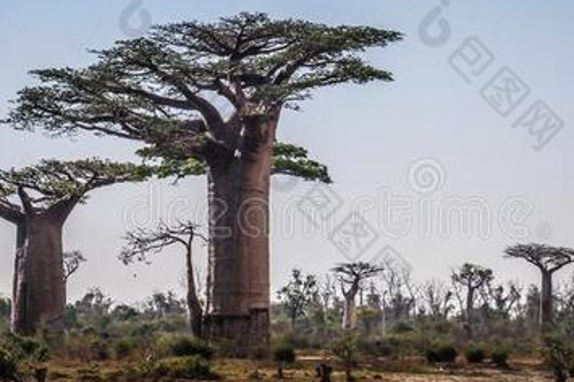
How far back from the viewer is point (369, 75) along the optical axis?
168 feet

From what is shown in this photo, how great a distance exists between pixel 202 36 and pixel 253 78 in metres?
2.25

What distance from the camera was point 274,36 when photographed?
2036 inches

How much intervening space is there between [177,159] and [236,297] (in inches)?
354

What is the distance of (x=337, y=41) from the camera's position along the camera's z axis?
50.5 meters

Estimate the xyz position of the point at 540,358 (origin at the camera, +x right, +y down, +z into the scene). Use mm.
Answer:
(8255, 5443, 55643)

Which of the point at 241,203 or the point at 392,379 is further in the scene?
the point at 241,203

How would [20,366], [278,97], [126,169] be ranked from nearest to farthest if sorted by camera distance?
[20,366], [278,97], [126,169]

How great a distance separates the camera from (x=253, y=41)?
52163 mm

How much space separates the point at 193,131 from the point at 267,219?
366 centimetres

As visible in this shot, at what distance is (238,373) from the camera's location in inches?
1805

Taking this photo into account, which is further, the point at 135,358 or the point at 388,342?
the point at 388,342

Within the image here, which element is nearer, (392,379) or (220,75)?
(392,379)

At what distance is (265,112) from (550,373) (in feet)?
39.3

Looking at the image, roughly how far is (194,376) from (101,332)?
1378 inches

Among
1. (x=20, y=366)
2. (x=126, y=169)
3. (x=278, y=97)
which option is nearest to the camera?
(x=20, y=366)

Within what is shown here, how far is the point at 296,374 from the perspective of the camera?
4549cm

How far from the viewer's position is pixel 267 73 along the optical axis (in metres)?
52.5

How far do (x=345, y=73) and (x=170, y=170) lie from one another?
13295 mm

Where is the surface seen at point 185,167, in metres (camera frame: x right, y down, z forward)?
(-3.67, -0.85, 62.17)

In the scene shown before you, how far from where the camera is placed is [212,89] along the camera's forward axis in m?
53.2

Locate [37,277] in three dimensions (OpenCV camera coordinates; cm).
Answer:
(-886, 308, 6143)

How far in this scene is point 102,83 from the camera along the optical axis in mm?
52056
